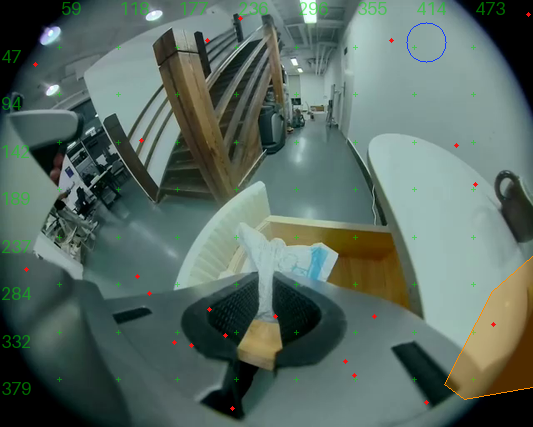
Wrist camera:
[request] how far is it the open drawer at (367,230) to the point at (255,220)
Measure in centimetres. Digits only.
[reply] 19.9
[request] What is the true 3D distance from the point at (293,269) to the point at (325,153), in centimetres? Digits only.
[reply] 202.3
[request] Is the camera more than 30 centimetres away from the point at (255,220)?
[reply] No.
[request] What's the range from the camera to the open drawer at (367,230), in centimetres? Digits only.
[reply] 18.3
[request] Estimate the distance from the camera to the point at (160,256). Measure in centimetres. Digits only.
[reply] 89.9
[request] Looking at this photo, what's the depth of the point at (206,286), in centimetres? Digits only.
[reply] 7.1
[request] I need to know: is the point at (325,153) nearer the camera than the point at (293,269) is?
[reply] No.
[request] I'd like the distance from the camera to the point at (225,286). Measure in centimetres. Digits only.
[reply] 7.5
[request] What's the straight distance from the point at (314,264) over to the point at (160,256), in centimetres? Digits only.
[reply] 132.2
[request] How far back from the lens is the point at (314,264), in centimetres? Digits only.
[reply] 11.2
